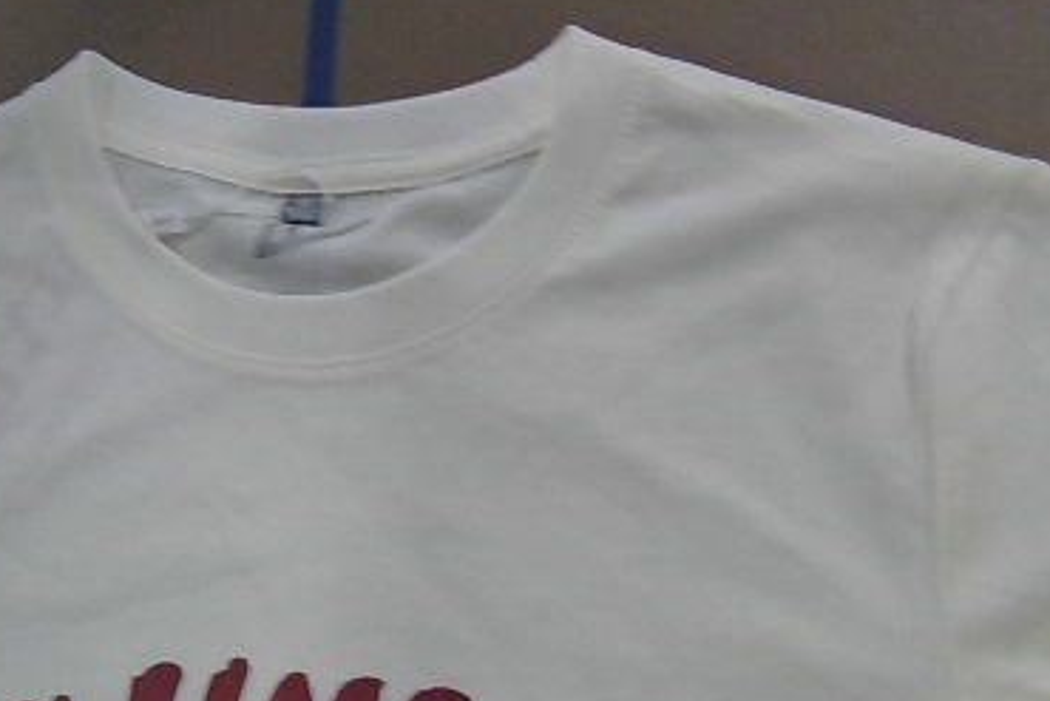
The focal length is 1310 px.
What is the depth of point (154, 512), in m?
0.422
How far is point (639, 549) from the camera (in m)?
0.378
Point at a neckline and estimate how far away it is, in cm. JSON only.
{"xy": [557, 106], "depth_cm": 40.0}
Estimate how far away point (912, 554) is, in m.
0.358
